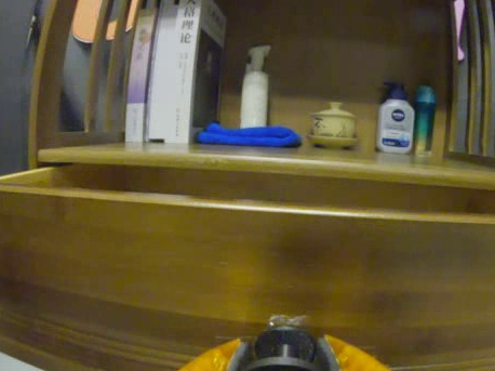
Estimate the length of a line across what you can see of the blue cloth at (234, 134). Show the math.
True size: about 14.0 cm
Edge pixels: (199, 133), (299, 138)
Size in the image = sqrt((299 - 199)^2 + (138 - 133)^2) = 100 px
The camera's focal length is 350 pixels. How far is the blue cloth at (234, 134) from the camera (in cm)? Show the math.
Depth = focal length * true size / size in the image = 350 * 14.0 / 100 = 49.0 cm
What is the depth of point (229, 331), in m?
0.146
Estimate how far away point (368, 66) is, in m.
0.569
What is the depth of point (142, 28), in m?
0.426
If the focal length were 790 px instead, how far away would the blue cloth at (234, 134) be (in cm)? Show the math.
Depth = focal length * true size / size in the image = 790 * 14.0 / 100 = 110.6 cm
